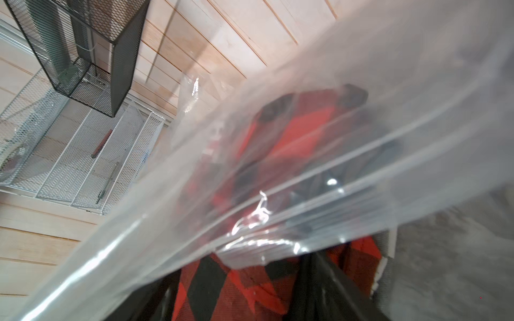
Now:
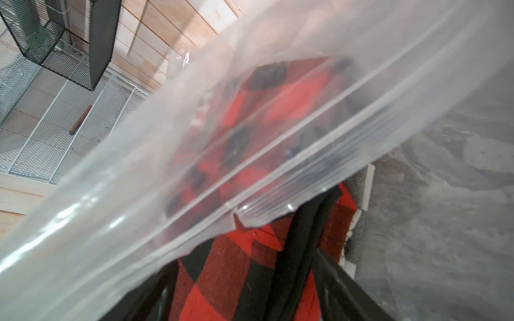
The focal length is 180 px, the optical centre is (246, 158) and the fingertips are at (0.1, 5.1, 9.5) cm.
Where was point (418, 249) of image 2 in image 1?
[460, 311]
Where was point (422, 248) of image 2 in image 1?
[466, 310]
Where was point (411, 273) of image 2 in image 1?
out of view
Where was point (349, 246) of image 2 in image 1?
[375, 301]
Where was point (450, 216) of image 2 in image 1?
[498, 274]
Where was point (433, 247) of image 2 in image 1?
[479, 310]
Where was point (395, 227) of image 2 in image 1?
[429, 280]
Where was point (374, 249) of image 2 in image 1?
[406, 305]
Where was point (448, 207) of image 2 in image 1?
[495, 263]
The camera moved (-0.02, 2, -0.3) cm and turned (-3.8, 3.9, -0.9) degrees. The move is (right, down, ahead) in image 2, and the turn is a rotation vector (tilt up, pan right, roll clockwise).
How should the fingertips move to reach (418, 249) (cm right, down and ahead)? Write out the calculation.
In image 1: (460, 311)
Lens distortion: small
Corrected for the turn = (460, 311) rotated by (3.8, -3.9, 0.9) degrees = (421, 285)
Shift in y = 285 - 249 = 36 px
Pixels from centre = 285 - 158 = 127 px
Depth = (focal length * move down - pixels from centre * move ahead) / shift = (180 * 2 - 127 * (-0.3)) / 36 = (360 - (-38.1)) / 36 = 398.1 / 36 = 11.1 cm
Right of the camera ≈ 10.6 cm
Down from the camera ≈ 5.3 cm
Offset = (right, down, depth) - fingertips = (10.6, 5.3, 11.1) - (0.1, 5.1, 9.5) = (10.5, 0.2, 1.6) cm
Is that point where the fingertips would close? no
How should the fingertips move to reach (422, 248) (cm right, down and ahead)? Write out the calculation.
In image 1: (466, 310)
Lens distortion: small
Corrected for the turn = (466, 310) rotated by (3.8, -3.9, 0.9) degrees = (426, 284)
Shift in y = 284 - 248 = 36 px
Pixels from centre = 284 - 158 = 126 px
Depth = (focal length * move down - pixels from centre * move ahead) / shift = (180 * 2 - 126 * (-0.3)) / 36 = (360 - (-37.8)) / 36 = 397.8 / 36 = 11.1 cm
Right of the camera ≈ 10.9 cm
Down from the camera ≈ 5.2 cm
Offset = (right, down, depth) - fingertips = (10.9, 5.2, 11.1) - (0.1, 5.1, 9.5) = (10.8, 0.1, 1.6) cm
Is that point where the fingertips would close? no
